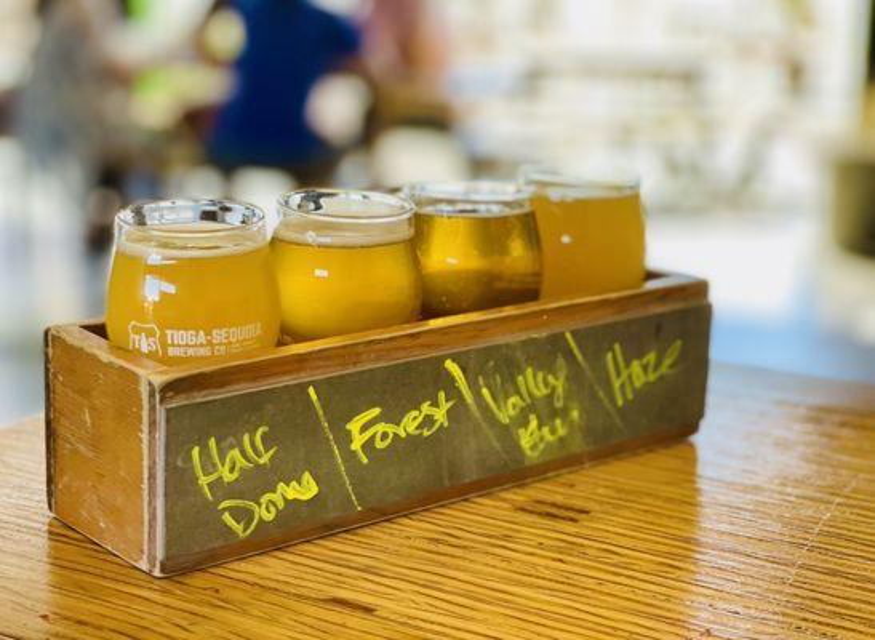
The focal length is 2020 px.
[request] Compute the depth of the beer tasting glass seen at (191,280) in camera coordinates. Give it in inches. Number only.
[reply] 31.0
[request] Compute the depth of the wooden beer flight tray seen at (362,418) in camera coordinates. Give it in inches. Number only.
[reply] 32.5
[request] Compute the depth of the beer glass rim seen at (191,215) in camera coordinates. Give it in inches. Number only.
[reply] 32.2
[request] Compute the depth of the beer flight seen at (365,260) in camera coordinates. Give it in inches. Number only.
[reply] 32.9
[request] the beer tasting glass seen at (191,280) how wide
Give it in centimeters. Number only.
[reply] 6.6
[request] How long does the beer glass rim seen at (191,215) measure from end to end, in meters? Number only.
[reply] 0.060
